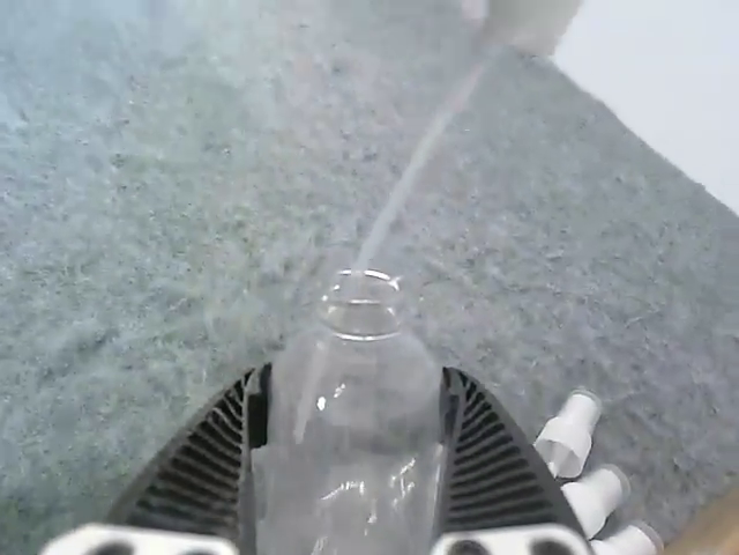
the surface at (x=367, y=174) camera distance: 34.1 centimeters.
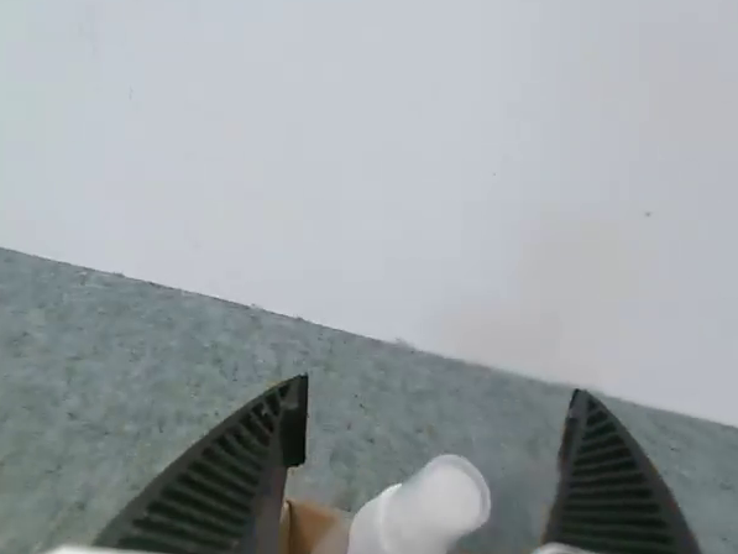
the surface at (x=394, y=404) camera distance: 40.2 centimeters.
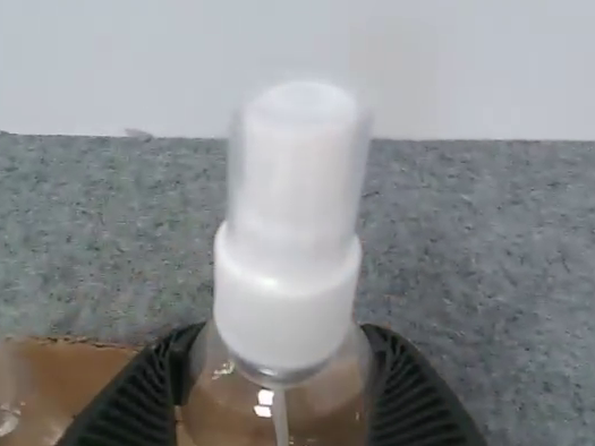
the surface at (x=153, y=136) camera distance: 29.9 centimeters.
